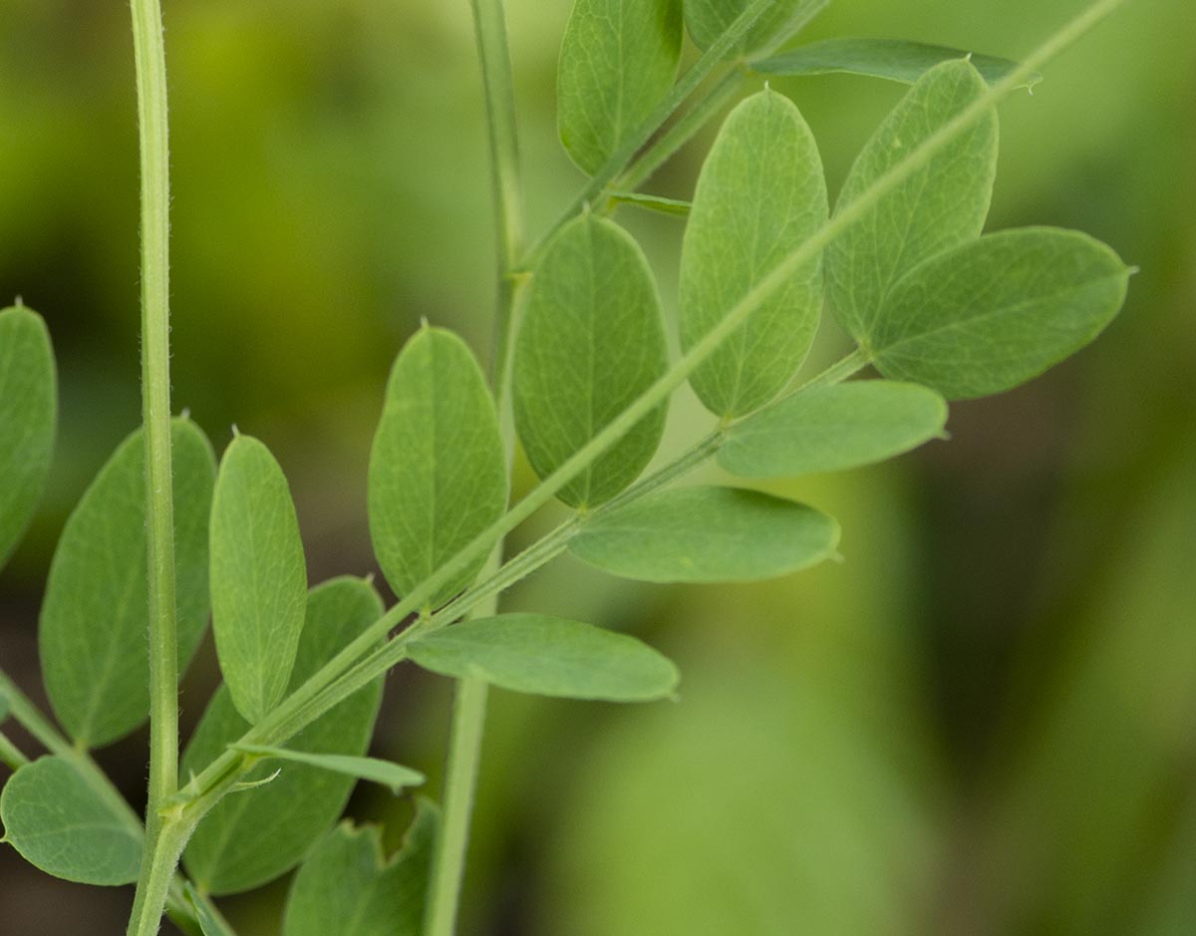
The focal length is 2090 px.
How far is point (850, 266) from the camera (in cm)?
13.6
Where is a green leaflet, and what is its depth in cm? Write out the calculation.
Position in the image: (118, 589)
Endpoints: (74, 738), (174, 419)
Span in pixels = sqrt((174 - 74)^2 + (738 - 419)^2) = 334 px
Physical span ≈ 2.5 cm
Distance from the camera = focal length * physical span / span in pixels = 2090 * 2.5 / 334 = 15.6 cm
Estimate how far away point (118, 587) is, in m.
0.157
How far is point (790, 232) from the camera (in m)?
0.133
